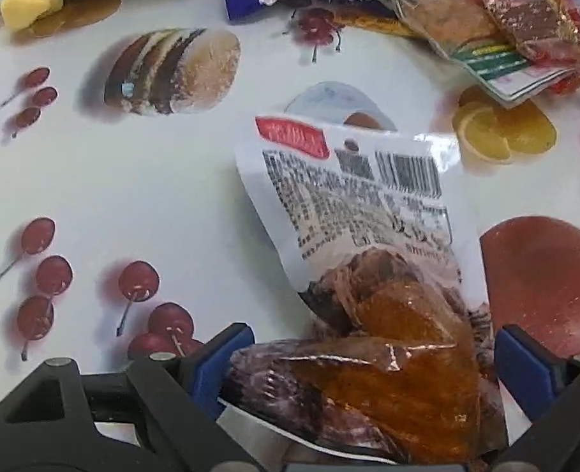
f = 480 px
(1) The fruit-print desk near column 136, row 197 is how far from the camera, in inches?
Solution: around 8.6in
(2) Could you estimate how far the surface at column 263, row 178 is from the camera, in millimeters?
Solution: around 172mm
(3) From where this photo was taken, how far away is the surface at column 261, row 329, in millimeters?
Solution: around 182mm
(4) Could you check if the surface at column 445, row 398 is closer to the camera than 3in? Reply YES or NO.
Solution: NO
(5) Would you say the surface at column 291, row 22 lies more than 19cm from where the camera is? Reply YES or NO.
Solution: YES
